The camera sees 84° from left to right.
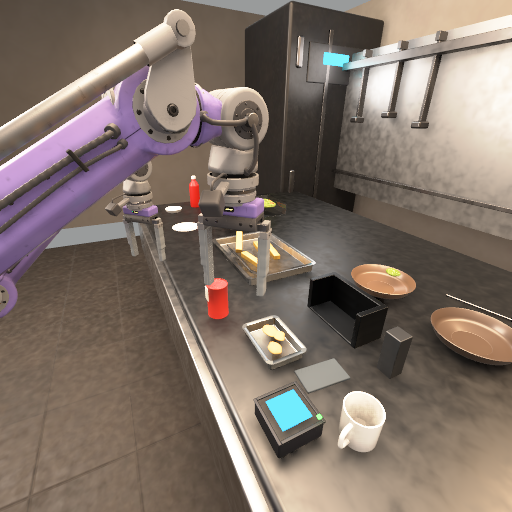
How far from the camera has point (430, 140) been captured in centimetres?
213.6

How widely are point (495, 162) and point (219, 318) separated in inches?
78.27

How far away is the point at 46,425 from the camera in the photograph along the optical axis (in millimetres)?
1581

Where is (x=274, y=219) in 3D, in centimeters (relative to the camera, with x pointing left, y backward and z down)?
(-13.7, -211.1, -27.0)

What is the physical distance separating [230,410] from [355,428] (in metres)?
0.31

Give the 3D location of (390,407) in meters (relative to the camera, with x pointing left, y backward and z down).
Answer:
(-0.347, -0.737, 0.391)

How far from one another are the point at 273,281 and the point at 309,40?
89.45 inches

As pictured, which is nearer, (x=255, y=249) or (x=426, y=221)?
(x=255, y=249)

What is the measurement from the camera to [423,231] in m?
2.71

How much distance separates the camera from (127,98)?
257 millimetres

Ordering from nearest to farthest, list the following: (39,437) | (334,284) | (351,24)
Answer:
(334,284) < (39,437) < (351,24)

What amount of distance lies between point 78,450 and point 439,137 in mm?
2980

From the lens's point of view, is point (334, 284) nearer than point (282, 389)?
No

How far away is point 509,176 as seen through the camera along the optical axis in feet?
5.75

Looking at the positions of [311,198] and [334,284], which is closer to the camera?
[334,284]

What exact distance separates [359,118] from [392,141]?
0.40 metres

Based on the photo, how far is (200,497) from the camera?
129.1 cm

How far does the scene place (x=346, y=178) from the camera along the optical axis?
296.7cm

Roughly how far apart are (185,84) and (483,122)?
89.94 inches

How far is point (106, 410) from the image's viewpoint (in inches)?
65.64

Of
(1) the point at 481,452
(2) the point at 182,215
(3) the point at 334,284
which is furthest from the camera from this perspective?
(2) the point at 182,215

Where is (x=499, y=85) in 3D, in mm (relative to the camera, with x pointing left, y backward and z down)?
(-1464, -1716, -1025)

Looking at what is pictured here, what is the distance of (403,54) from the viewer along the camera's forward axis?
210.0 cm
